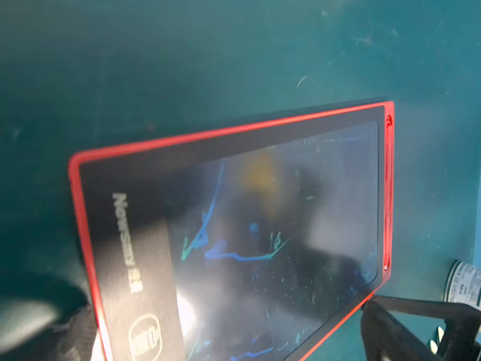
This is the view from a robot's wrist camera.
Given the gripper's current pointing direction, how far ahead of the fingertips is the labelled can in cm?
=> 15.0 cm
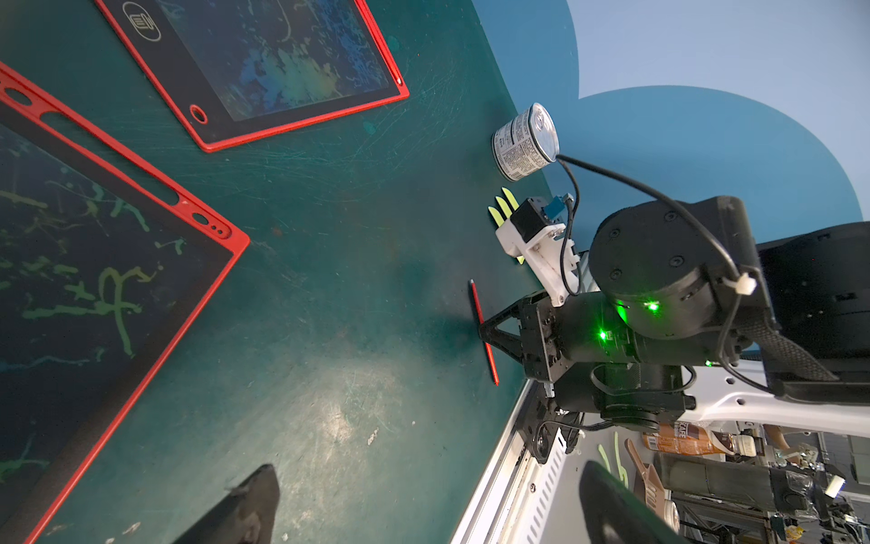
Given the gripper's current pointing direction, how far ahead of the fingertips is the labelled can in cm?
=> 36.9 cm
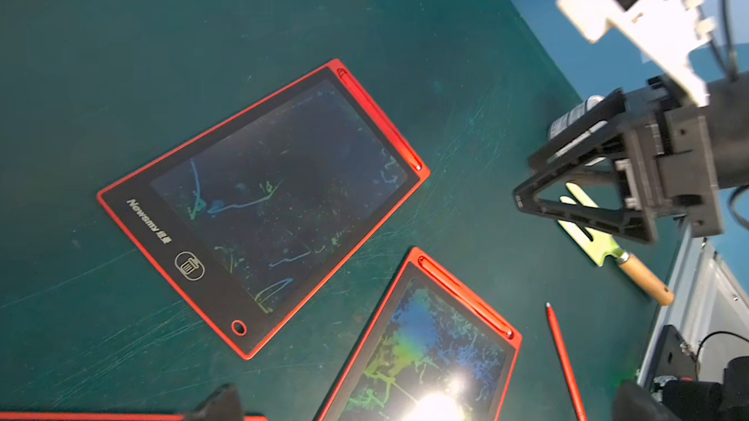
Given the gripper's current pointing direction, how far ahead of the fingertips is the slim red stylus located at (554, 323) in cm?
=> 22.1 cm
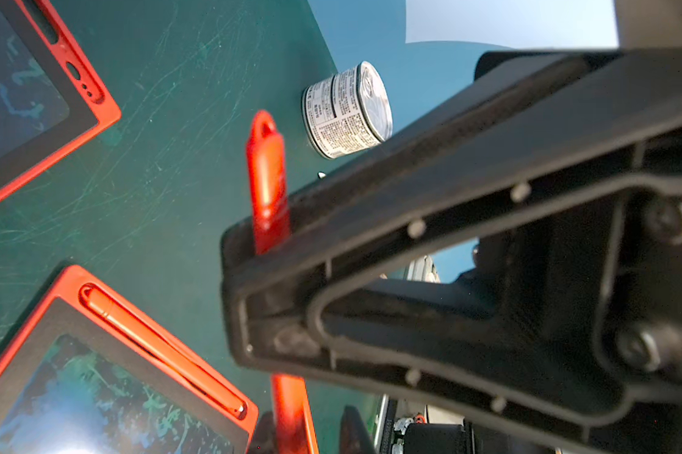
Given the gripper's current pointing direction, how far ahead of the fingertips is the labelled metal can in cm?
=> 28.2 cm
